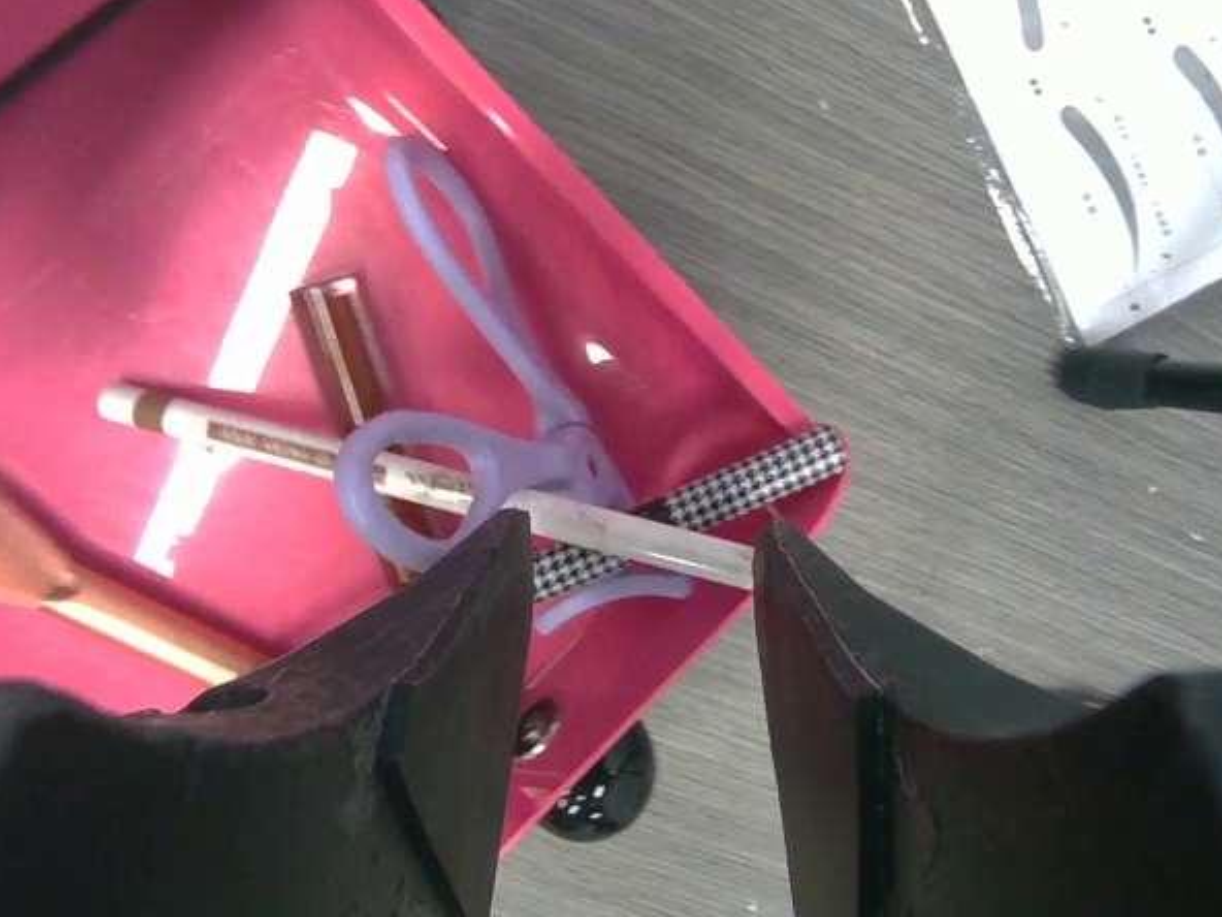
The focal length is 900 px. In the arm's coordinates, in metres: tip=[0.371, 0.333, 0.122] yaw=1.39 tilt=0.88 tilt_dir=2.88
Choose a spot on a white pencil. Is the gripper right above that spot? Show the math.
White pencil: pixel (665, 546)
Going straight down, the gripper lands at: (632, 530)
Gap right in the image ~ 0.006 m
Gap up in the image ~ -0.003 m
Image right, in the arm's axes = (cos(yaw), sin(yaw)) = (cos(1.39), sin(1.39)) = (0.180, 0.984)
Image up, in the arm's axes = (-sin(yaw), cos(yaw)) = (-0.984, 0.180)
Move = gap right * image right + gap up * image up = 0.006 * (0.180, 0.984) + (-0.003) * (-0.984, 0.180) = (0.004, 0.005) m
Target = tip + move = (0.371, 0.333) + (0.004, 0.005) = (0.375, 0.338) m
Length of the move = sqrt(0.004**2 + 0.005**2) = 0.006 m
Lined up (within 0.02 m)? 0.006 < 0.02, so yes
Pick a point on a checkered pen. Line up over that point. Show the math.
Checkered pen: pixel (806, 461)
Going straight down, the gripper lands at: (632, 530)
Gap right in the image ~ 0.033 m
Gap up in the image ~ 0.012 m
Image right, in the arm's axes = (cos(yaw), sin(yaw)) = (cos(1.39), sin(1.39)) = (0.180, 0.984)
Image up, in the arm's axes = (-sin(yaw), cos(yaw)) = (-0.984, 0.180)
Move = gap right * image right + gap up * image up = 0.033 * (0.180, 0.984) + 0.012 * (-0.984, 0.180) = (-0.006, 0.035) m
Target = tip + move = (0.371, 0.333) + (-0.006, 0.035) = (0.365, 0.368) m
Length of the move = sqrt((-0.006)**2 + 0.035**2) = 0.036 m
Already lined up (within 0.02 m)? 0.036 >= 0.02, so no
